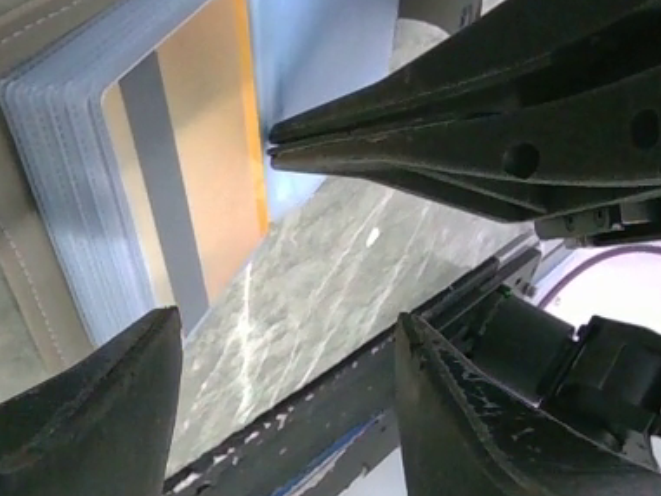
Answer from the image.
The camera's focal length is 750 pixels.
Q1. is the spot at pixel column 559, row 458 nearer to camera compared to the spot at pixel column 165, row 413
A1. yes

Q2. Between the spot at pixel column 425, row 302 and the spot at pixel column 356, row 488, what's the distance? Tell me briefly.
A2. roughly 0.138 meters

Q3. what depth is the spot at pixel column 332, row 304 at
Tell me briefly.
A3. The depth is 0.339 meters.

Q4. Camera distance of the spot at pixel column 425, row 302? Tell me briefly.
A4. Its depth is about 0.452 meters.

Q5. what is distance of the spot at pixel column 486, row 450 to the camera
Tell me briefly.
A5. 0.081 meters or so.

Q6. How far are the spot at pixel column 332, row 304 and the spot at pixel column 486, row 450 from each other? Tell me briefly.
A6. Roughly 0.258 meters.

Q7. How far into the scene is the spot at pixel column 384, row 489, counting from the camera? Tell me briefly.
A7. It's 0.567 meters away.

Q8. Calculate the distance from the spot at pixel column 165, row 413 to the spot at pixel column 559, row 458. Tell me briefly.
A8. roughly 0.075 meters

